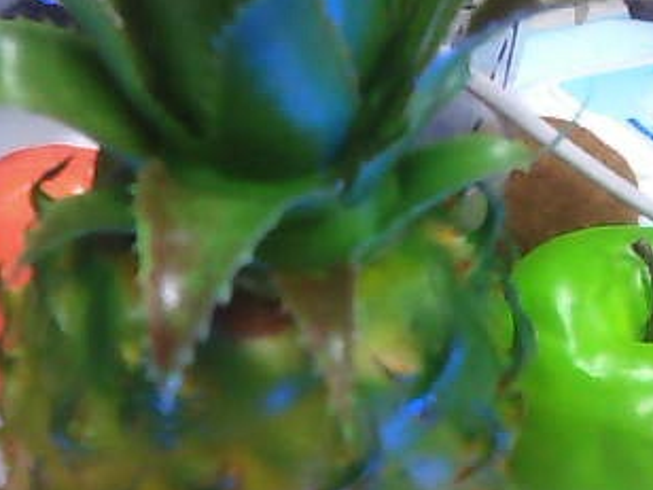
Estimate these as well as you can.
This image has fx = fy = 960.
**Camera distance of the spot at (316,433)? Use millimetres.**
130

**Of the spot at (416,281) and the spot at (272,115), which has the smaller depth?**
spot at (272,115)

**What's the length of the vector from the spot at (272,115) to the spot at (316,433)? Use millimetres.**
44

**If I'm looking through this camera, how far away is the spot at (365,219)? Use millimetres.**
131

